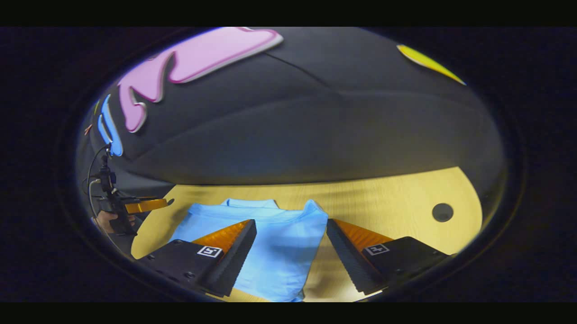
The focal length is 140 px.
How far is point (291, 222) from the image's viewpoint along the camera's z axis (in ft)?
0.790

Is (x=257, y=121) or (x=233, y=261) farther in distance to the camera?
(x=257, y=121)

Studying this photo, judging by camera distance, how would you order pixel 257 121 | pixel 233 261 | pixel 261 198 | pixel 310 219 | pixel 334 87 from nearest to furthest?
1. pixel 233 261
2. pixel 334 87
3. pixel 257 121
4. pixel 310 219
5. pixel 261 198

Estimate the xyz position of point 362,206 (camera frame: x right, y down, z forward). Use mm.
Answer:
(136, 71, 219)

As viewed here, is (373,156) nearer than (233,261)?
No

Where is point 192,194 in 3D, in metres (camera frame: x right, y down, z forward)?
(-0.362, 0.093, 0.404)

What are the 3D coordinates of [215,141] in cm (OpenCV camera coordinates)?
(-12.2, -6.0, 19.6)

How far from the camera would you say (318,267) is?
0.154m

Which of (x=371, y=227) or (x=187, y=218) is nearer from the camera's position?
(x=371, y=227)

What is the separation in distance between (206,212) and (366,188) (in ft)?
1.321

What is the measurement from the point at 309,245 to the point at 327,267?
59 mm

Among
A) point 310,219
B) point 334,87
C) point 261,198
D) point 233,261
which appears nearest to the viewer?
point 233,261

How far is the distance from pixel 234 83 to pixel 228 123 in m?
0.069

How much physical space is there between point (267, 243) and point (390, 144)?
0.932ft

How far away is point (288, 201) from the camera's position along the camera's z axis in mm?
286

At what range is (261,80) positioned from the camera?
11.0 cm

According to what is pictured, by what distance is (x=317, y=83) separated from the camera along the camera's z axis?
10.9 cm

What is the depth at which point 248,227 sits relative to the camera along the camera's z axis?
0.124m

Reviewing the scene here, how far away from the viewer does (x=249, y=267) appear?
167 mm

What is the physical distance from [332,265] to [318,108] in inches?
9.76

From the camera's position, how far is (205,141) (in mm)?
195

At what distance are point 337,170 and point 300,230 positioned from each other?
0.143 meters

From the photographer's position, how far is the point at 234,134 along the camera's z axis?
18.3 cm
